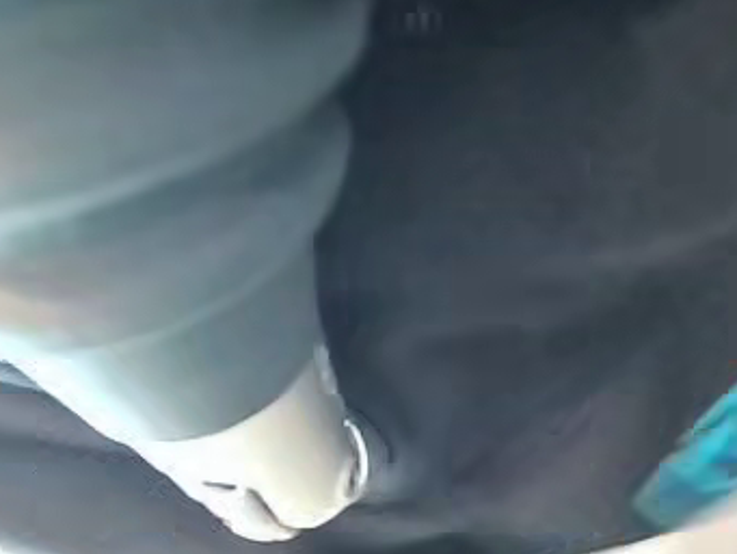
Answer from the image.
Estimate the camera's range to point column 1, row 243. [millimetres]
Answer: Depth: 108 mm.
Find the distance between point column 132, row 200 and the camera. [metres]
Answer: 0.108 m.
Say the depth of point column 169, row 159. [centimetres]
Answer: 10.5 cm, roughly.
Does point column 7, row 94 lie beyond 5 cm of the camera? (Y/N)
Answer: Y.
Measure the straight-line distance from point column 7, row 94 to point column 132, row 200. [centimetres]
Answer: Estimated: 2.2 cm.
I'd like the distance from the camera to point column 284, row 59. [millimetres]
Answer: I'd say 109 mm.
